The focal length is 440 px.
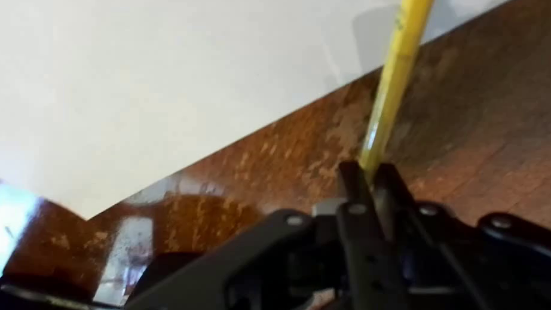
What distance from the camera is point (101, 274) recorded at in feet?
1.127

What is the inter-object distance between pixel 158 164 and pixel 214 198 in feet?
0.116

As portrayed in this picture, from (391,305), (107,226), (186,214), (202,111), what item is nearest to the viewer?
(391,305)

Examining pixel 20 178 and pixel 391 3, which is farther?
pixel 20 178

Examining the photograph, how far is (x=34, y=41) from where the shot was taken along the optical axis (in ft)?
0.488

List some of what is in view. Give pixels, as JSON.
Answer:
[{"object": "yellow pencil", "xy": [405, 38]}]

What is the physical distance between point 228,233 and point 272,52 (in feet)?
0.470

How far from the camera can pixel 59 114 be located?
18.2 cm

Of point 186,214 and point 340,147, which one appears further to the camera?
point 186,214

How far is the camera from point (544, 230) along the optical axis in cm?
11.6

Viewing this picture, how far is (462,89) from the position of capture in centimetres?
14.3

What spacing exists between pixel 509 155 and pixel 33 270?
0.350 m

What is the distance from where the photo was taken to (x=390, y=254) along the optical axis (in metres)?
0.100

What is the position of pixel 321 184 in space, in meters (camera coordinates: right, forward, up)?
(0.022, 0.202, -0.014)

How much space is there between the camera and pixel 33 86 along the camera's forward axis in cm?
16.8

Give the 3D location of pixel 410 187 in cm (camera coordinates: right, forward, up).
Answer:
(6.1, 19.6, -1.5)

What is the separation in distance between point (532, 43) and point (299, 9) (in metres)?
0.069

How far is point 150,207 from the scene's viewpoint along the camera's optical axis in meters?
0.241
